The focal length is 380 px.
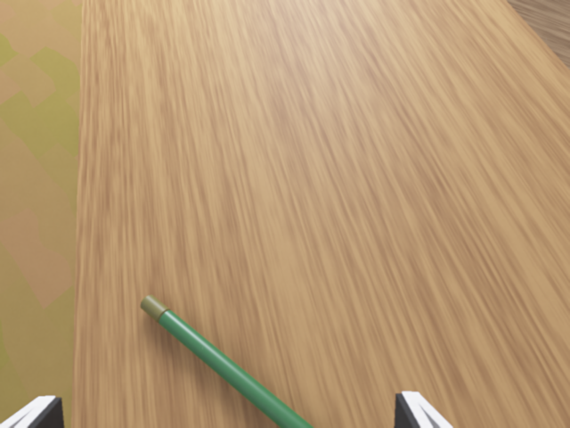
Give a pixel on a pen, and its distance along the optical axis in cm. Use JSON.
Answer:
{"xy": [223, 366], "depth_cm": 14.0}

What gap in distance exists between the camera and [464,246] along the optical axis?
15.4 cm

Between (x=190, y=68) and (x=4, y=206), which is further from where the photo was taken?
(x=190, y=68)

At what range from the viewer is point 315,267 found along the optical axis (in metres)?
0.16

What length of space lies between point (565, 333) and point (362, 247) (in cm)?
7.7

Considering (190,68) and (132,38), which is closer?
(190,68)

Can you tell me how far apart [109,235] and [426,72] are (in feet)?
0.60

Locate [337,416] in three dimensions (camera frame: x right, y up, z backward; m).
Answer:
(0.018, -0.072, -0.133)

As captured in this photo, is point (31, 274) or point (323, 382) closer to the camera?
point (323, 382)

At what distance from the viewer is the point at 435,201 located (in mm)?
165

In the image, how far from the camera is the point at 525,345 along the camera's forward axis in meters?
0.13

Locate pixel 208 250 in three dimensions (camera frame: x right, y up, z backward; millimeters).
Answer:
(-35, -16, -171)

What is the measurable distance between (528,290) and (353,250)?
0.07 m

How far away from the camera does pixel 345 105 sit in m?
0.20

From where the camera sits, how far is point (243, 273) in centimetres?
16.3

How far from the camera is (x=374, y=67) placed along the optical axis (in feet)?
0.68

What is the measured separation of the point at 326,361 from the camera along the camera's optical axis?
14.2 centimetres

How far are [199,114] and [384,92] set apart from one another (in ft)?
0.33
